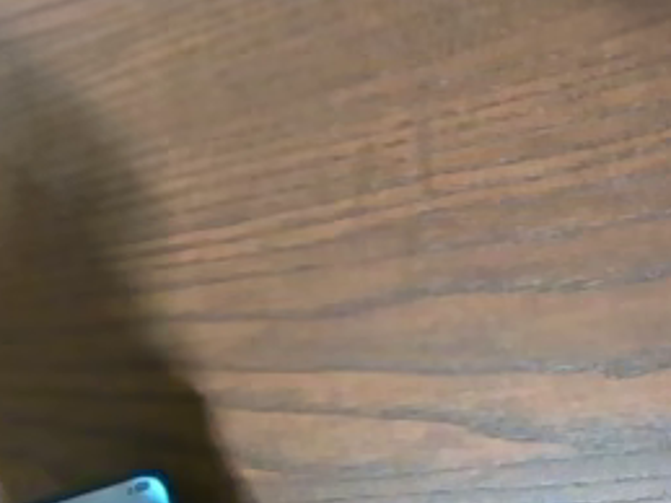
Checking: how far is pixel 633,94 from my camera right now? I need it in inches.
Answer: 9.8 in
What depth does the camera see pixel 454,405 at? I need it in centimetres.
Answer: 27.2 cm
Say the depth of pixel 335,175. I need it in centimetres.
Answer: 29.3 cm
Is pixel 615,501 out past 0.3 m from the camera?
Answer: no
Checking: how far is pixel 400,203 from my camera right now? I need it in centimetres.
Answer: 28.2 cm
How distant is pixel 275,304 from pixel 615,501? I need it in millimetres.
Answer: 127 mm
